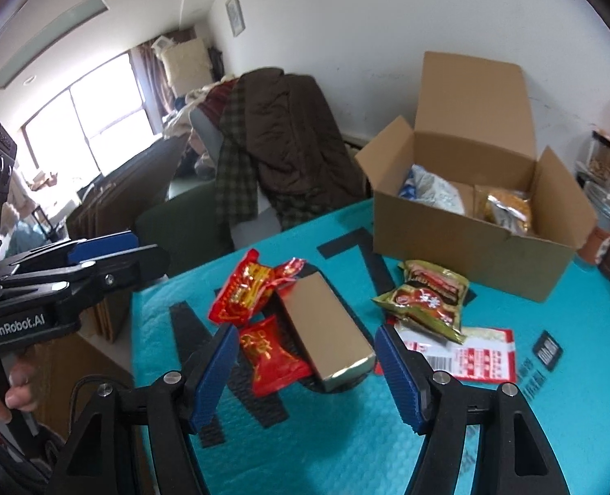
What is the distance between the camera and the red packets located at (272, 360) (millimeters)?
191 mm, roughly.
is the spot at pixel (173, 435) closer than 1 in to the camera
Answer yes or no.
No.
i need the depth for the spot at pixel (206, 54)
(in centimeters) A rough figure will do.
Maybe 198 cm.
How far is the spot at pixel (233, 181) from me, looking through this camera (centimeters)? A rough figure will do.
Approximately 73 cm.
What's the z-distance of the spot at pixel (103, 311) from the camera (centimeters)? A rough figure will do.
It's roughly 97 cm from the lens.
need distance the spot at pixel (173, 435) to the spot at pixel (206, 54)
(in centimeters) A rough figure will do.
Looks like 308 cm.
